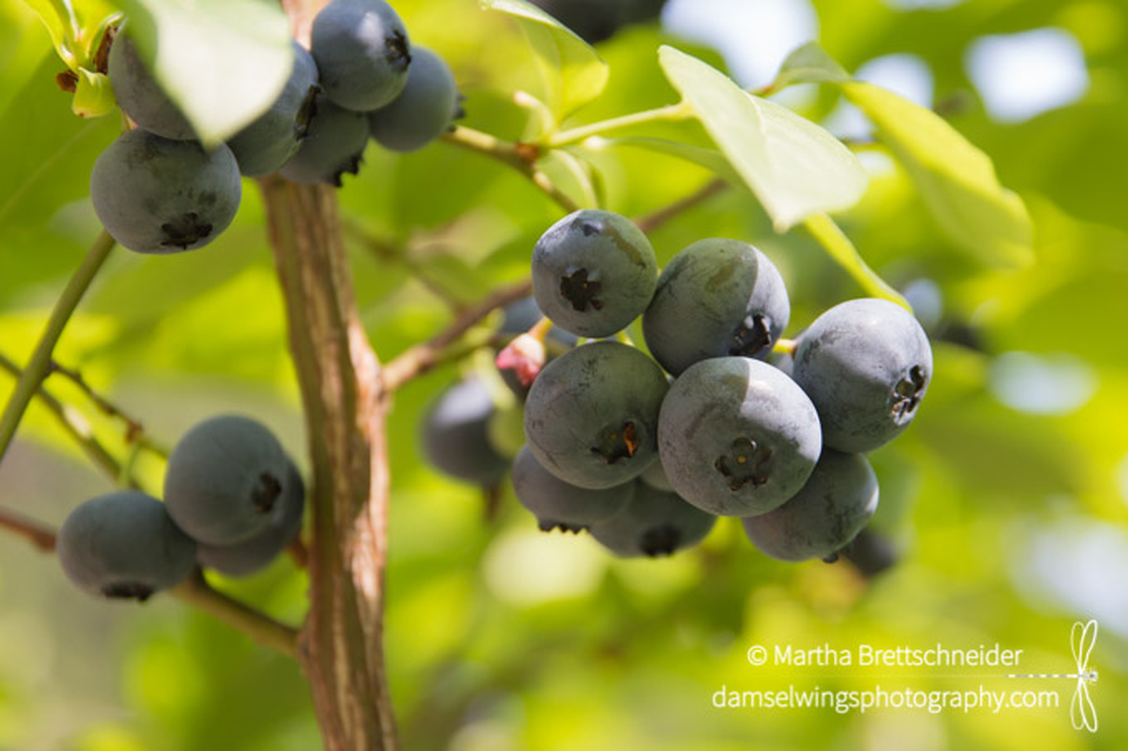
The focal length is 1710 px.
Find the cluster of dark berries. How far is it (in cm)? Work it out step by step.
Pixel: (705, 397)
Edge pixels: (500, 360), (894, 436)
Size in pixels = √((894 - 500)² + (436 - 360)²) = 401 px
Actual size ≈ 3.8 cm
Depth = focal length · actual size / size in pixels = 1710 · 3.8 / 401 = 16.2 cm
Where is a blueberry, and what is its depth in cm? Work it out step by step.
Pixel: (737, 436)
Edge pixels: (670, 393), (805, 479)
Size in pixels = √((805 - 670)² + (479 - 393)²) = 160 px
Actual size ≈ 1.4 cm
Depth = focal length · actual size / size in pixels = 1710 · 1.4 / 160 = 15.0 cm
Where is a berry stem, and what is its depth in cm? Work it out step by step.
Pixel: (448, 337)
Edge pixels: (384, 385), (528, 279)
Size in pixels = √((528 - 384)² + (385 - 279)²) = 179 px
Actual size ≈ 2.2 cm
Depth = focal length · actual size / size in pixels = 1710 · 2.2 / 179 = 21.0 cm
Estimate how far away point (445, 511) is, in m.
0.32
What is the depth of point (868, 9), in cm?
28.2
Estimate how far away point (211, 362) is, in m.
0.27
